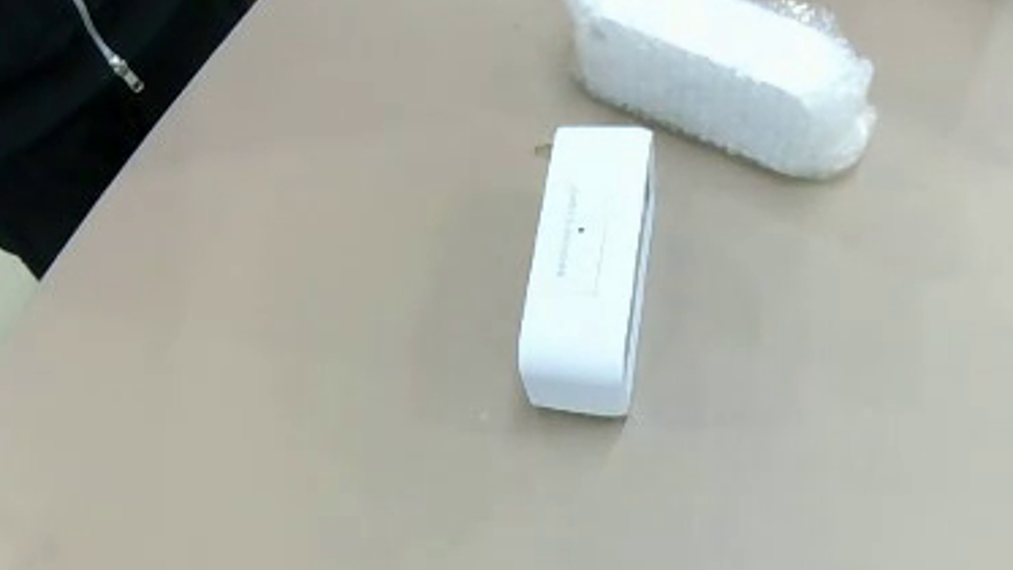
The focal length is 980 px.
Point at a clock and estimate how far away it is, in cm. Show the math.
Location: (587, 270)
Endpoints: (571, 413), (600, 127)
Size in pixels = √((600 - 571)² + (413 - 127)²) = 287 px
Real size ≈ 14.0 cm
Depth = focal length × real size / size in pixels = 980 × 14.0 / 287 = 47.8 cm
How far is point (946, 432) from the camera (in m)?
0.461
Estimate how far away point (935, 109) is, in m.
0.523
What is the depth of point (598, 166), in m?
0.456
